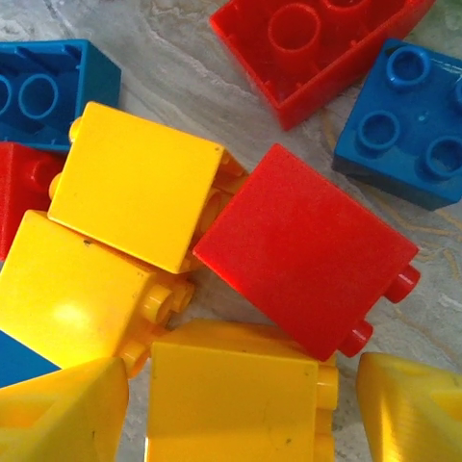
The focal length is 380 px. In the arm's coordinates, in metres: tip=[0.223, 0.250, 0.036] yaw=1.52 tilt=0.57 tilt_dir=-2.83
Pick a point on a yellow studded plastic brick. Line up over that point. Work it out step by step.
Yellow studded plastic brick: at (232, 414)
Spot straight below the gripper: (242, 373)
Gap right in the picture ≈ 0.002 m
Gap up in the picture ≈ -0.003 m
Picture right, in the arm's axes = (cos(yaw), sin(yaw)) = (cos(1.52), sin(1.52)) = (0.051, 0.999)
Picture up, in the arm's axes = (-sin(yaw), cos(yaw)) = (-0.999, 0.051)
Move = gap right * picture right + gap up * picture up = 0.002 * (0.051, 0.999) + (-0.003) * (-0.999, 0.051) = (0.003, 0.002) m
New position = tip + move = (0.223, 0.250) + (0.003, 0.002) = (0.226, 0.252) m
Length of the move = sqrt(0.003^2 + 0.002^2) = 0.004 m
Already lined up (within 0.02 m)? 0.004 < 0.02, so yes
